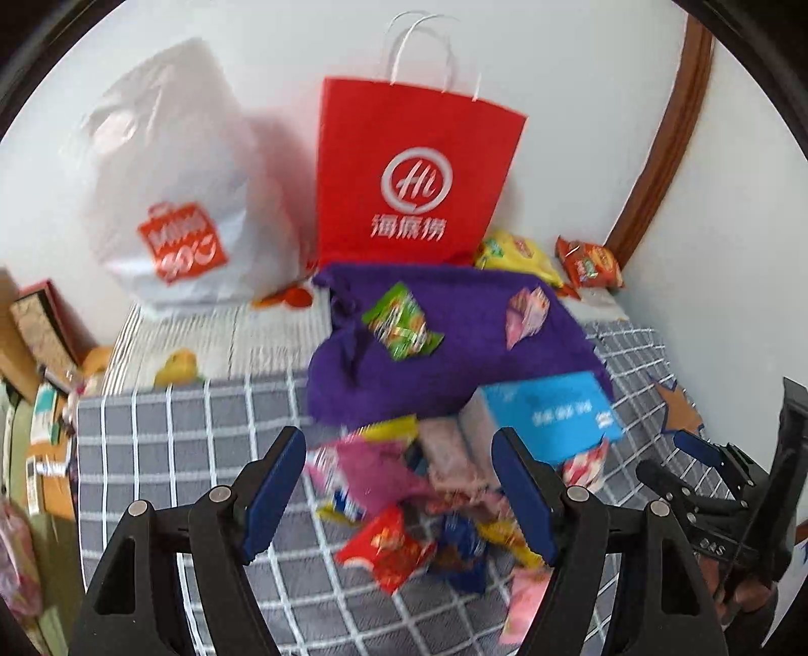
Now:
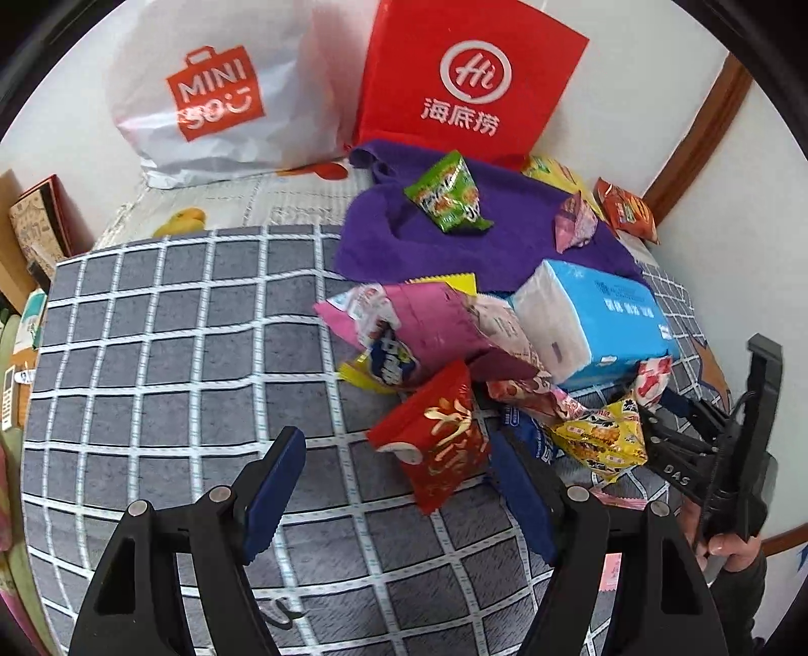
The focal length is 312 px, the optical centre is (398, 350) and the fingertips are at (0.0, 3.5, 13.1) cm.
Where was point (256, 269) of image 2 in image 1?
[245, 418]
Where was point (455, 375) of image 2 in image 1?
[391, 513]
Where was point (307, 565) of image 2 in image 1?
[310, 629]
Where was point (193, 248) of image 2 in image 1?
[192, 402]
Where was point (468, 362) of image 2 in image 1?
[401, 503]
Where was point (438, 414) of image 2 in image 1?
[381, 539]
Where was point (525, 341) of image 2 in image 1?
[463, 460]
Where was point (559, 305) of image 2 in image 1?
[489, 429]
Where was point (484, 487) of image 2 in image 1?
[430, 575]
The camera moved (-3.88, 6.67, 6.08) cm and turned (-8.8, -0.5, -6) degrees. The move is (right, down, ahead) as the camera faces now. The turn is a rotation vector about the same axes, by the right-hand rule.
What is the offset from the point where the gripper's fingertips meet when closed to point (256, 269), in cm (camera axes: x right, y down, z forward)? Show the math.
In image 1: (245, 418)
Lens distortion: too large to triangulate
Estimated depth ≈ 20.2 cm
Right of the camera ≈ -10.2 cm
Down from the camera ≈ -5.8 cm
Offset = (right, down, depth) - fingertips = (-10.2, -5.8, 20.2) - (0.0, 3.5, 13.1) = (-10.2, -9.3, 7.1) cm
Is that point where the fingertips would close? no
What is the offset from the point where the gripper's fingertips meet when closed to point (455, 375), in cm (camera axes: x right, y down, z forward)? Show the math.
In image 1: (391, 513)
Lens distortion: too large to triangulate
Estimated depth ≈ 14.0 cm
Right of the camera = (x - centre x) * depth / focal length = (455 - 398) * 14.0 / 312 = 2.6 cm
Down from the camera = (y - centre y) * depth / focal length = (375 - 350) * 14.0 / 312 = 1.1 cm
Offset = (right, down, depth) - fingertips = (2.6, 1.1, 14.0) - (0.0, 3.5, 13.1) = (2.6, -2.4, 0.9) cm
Is that point where the fingertips would close? no
